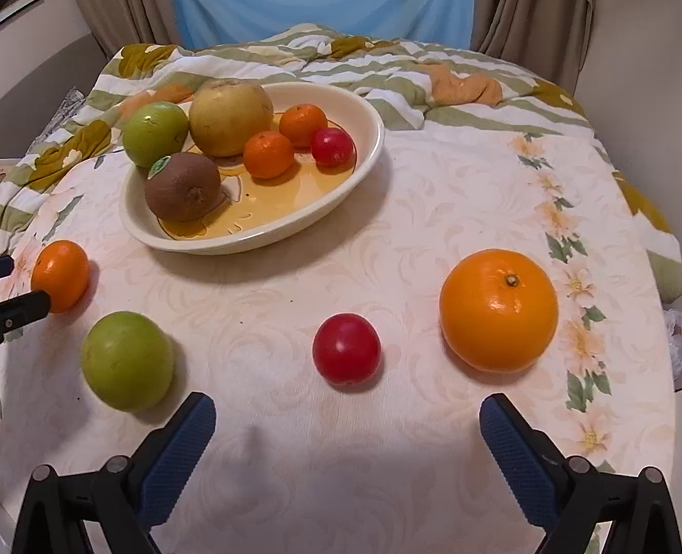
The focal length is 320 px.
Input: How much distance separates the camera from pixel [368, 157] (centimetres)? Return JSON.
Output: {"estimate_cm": 18.4}
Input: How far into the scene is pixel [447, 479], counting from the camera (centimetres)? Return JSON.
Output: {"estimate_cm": 11.8}
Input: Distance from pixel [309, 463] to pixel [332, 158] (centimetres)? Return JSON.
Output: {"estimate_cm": 18.6}
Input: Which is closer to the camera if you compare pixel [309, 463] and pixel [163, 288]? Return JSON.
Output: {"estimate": "pixel [309, 463]"}
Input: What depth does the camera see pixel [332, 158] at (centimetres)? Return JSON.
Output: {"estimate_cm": 20.7}
